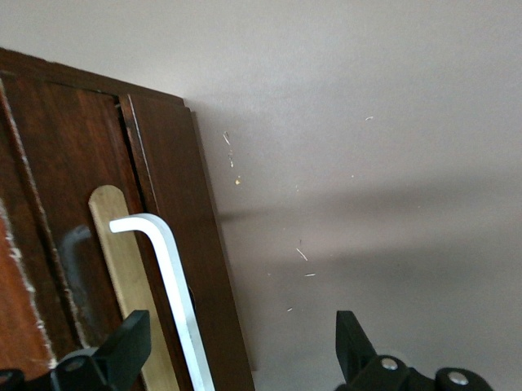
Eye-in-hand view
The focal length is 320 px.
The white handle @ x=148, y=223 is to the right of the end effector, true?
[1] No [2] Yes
[1] No
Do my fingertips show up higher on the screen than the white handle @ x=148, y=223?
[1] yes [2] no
[2] no
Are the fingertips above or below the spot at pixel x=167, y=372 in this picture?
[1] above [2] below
[1] above
